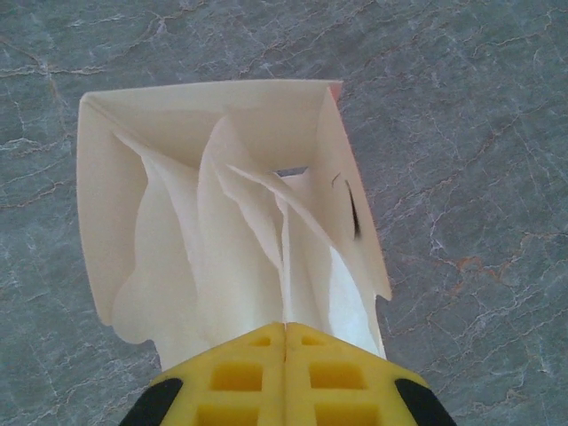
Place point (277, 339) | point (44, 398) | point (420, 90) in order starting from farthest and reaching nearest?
point (420, 90) > point (44, 398) > point (277, 339)

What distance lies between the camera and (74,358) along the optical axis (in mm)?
176

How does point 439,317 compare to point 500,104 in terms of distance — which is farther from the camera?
point 500,104

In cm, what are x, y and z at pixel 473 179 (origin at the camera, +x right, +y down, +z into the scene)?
(11.9, -1.9, 22.1)

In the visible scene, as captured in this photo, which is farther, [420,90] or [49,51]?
[420,90]

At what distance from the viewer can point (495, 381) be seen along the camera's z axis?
0.21m

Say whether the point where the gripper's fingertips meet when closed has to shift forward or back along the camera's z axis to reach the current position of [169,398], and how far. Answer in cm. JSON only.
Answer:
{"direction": "back", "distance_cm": 3.6}

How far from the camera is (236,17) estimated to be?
20.9cm

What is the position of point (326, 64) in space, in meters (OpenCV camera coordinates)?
(0.024, -0.090, 0.215)

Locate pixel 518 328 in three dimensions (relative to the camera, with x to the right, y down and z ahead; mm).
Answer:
(144, 74, 214)

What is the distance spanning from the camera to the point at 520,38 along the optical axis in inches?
9.38

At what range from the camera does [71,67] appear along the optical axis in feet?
0.63

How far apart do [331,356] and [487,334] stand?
185 mm

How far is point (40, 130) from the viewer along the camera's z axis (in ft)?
0.61

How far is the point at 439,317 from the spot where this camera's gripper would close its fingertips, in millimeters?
149

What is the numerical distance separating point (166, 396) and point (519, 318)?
23.1cm

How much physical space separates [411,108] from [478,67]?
0.195 feet

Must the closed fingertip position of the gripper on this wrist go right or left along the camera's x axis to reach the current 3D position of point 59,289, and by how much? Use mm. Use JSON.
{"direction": "left", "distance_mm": 119}

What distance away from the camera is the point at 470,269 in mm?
214

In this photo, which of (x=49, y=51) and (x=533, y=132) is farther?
(x=533, y=132)

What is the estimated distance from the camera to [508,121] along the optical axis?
229mm

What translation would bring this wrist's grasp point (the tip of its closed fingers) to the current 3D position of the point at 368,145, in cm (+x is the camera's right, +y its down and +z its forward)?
(4.9, -7.4, 11.9)

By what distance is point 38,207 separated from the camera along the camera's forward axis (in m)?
0.18

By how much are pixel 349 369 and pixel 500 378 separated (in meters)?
0.19

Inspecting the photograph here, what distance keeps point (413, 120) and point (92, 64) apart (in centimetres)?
19.3

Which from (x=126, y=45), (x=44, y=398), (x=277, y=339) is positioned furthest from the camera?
(x=126, y=45)

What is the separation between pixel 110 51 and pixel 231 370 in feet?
0.65
